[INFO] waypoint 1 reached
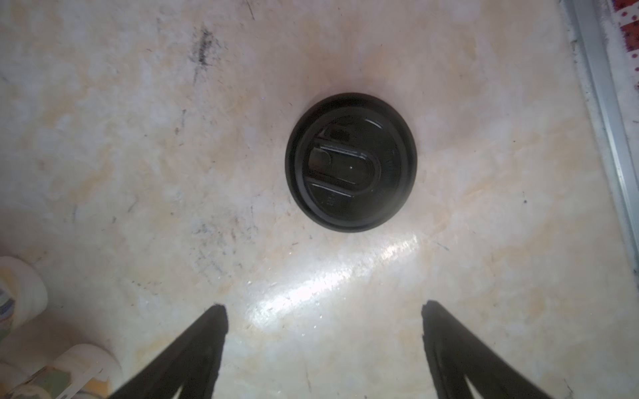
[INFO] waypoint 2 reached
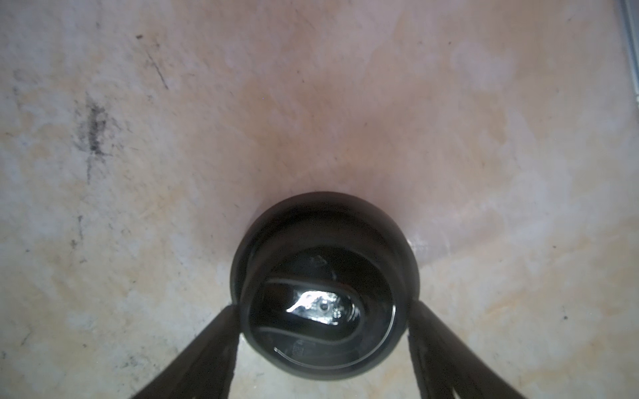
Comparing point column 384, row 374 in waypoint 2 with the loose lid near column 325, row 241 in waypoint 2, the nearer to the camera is the loose lid near column 325, row 241 in waypoint 2.
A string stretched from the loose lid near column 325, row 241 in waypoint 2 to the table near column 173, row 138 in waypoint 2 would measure 8 centimeters.
